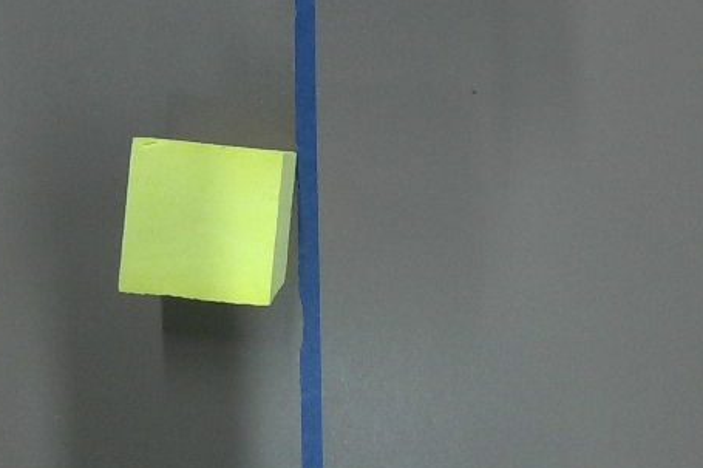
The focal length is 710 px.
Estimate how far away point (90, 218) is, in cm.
34.3
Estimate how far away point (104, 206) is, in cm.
34.3
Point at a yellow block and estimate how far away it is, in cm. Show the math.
Pixel: (207, 221)
Edges: (199, 298), (215, 146)
Size in the image = sqrt((215 - 199)^2 + (298 - 146)^2) = 153 px
Actual size: about 6.1 cm
Depth = focal length * actual size / size in the image = 710 * 6.1 / 153 = 28.3 cm
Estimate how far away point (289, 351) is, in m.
0.346
